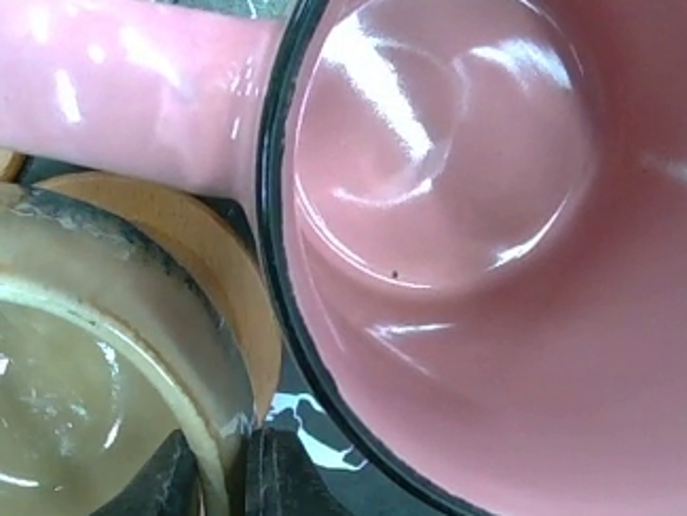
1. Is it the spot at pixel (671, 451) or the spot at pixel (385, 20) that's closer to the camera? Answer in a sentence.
The spot at pixel (671, 451) and the spot at pixel (385, 20) differ in depth, and the closer of them is the spot at pixel (671, 451).
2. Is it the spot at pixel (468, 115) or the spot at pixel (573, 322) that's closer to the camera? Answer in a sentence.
The spot at pixel (468, 115) and the spot at pixel (573, 322) differ in depth, and the closer of them is the spot at pixel (573, 322).
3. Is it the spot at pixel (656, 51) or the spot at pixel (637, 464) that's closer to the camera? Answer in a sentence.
The spot at pixel (656, 51) and the spot at pixel (637, 464) differ in depth, and the closer of them is the spot at pixel (637, 464).
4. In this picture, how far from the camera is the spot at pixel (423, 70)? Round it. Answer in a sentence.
From where the picture was taken, the spot at pixel (423, 70) is about 20 centimeters away.
